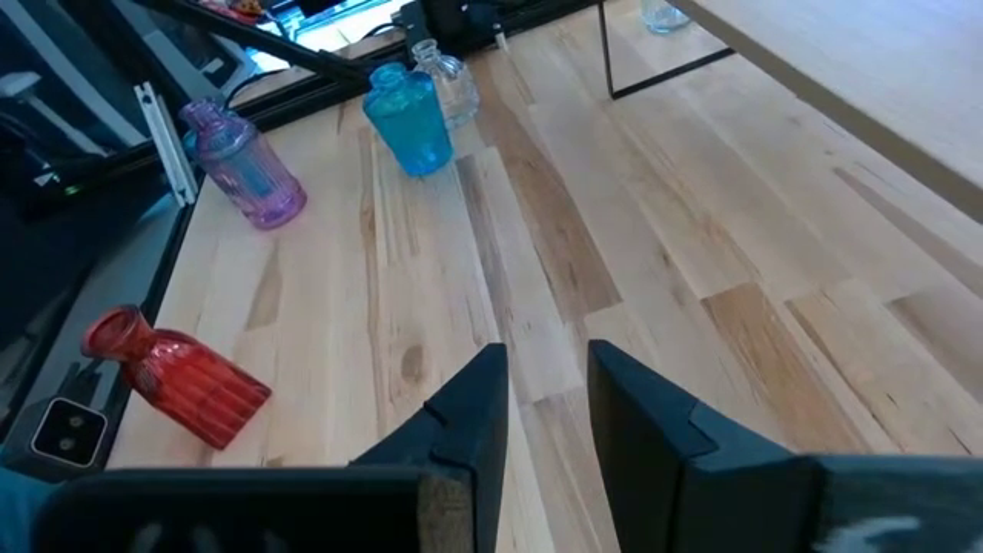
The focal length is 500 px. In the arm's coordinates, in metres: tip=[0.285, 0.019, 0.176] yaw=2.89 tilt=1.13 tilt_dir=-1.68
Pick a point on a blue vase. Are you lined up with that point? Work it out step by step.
Blue vase: at (410, 125)
Where the gripper would land if it went straight down: below the picture
Error right in the picture ≈ -0.133 m
Error up in the picture ≈ 0.354 m
Picture right, in the arm's axes = (cos(yaw), sin(yaw)) = (cos(2.89), sin(2.89)) = (-0.969, 0.249)
Picture up, in the arm's axes = (-sin(yaw), cos(yaw)) = (-0.249, -0.969)
Move = error right × picture right + error up × picture up = -0.133 × (-0.969, 0.249) + 0.354 × (-0.249, -0.969) = (0.041, -0.376) m
Target = tip + move = (0.285, 0.019) + (0.041, -0.376) = (0.326, -0.357) m
Distance to move = √(0.041² + (-0.376)²) = 0.378 m
Lined up (within 0.02 m)? 0.378 ≥ 0.02, so no
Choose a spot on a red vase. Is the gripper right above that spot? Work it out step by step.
Red vase: at (177, 380)
Where the gripper would land if it went straight down: below the picture
Error right in the picture ≈ -0.264 m
Error up in the picture ≈ 0.108 m
Picture right, in the arm's axes = (cos(yaw), sin(yaw)) = (cos(2.89), sin(2.89)) = (-0.969, 0.249)
Picture up, in the arm's axes = (-sin(yaw), cos(yaw)) = (-0.249, -0.969)
Move = error right × picture right + error up × picture up = -0.264 × (-0.969, 0.249) + 0.108 × (-0.249, -0.969) = (0.229, -0.170) m
Target = tip + move = (0.285, 0.019) + (0.229, -0.170) = (0.514, -0.151) m
Distance to move = √(0.229² + (-0.170)²) = 0.285 m
Lined up (within 0.02 m)? 0.285 ≥ 0.02, so no
